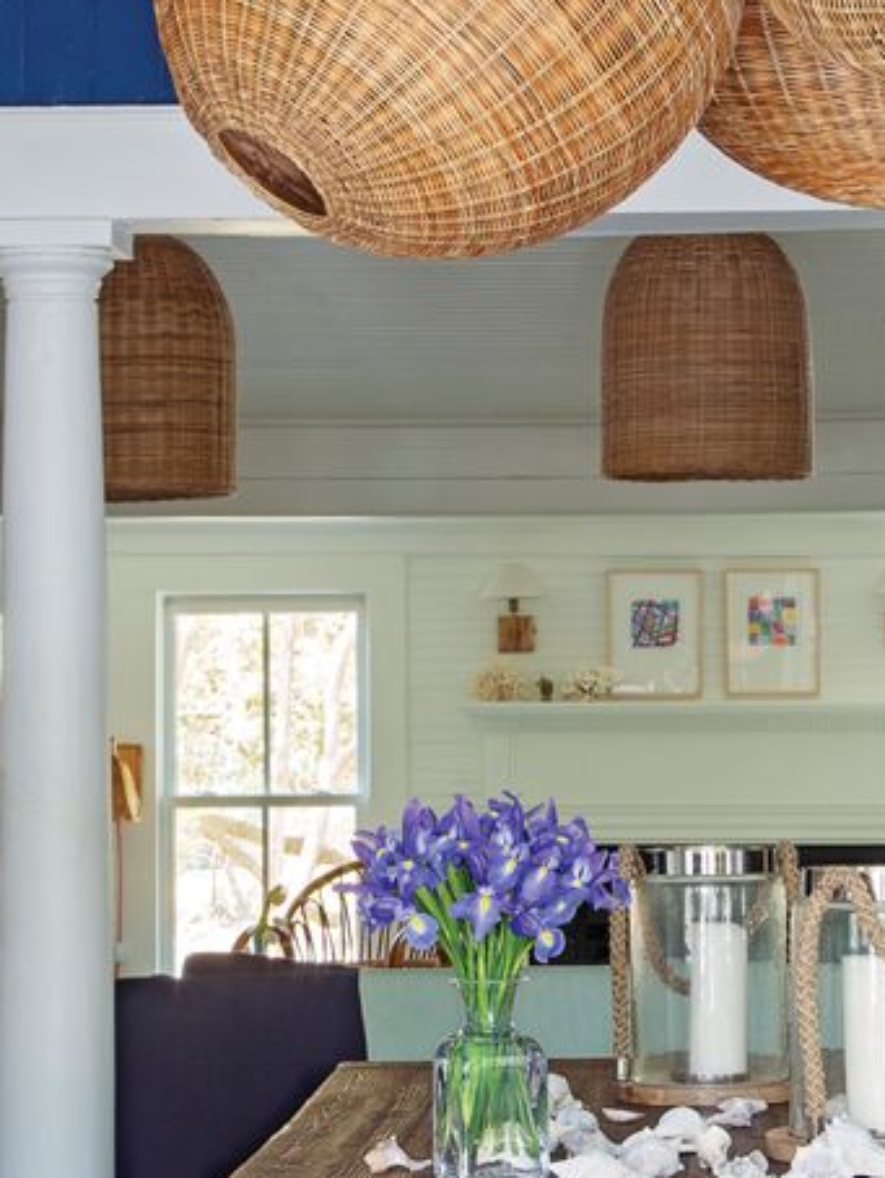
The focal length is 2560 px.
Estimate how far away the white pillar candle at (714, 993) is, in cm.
316.8
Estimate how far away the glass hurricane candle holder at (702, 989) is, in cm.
316.8
